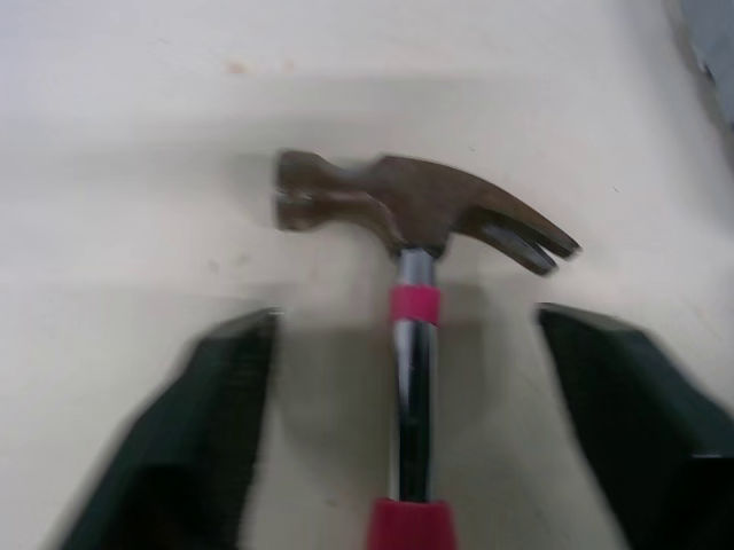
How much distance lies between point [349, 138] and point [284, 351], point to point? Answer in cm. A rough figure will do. 6
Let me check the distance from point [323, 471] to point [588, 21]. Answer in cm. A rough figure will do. 16
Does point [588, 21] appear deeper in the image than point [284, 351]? Yes
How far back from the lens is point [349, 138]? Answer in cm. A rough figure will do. 12
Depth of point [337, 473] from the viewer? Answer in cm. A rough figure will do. 9
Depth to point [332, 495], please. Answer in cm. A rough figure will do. 9
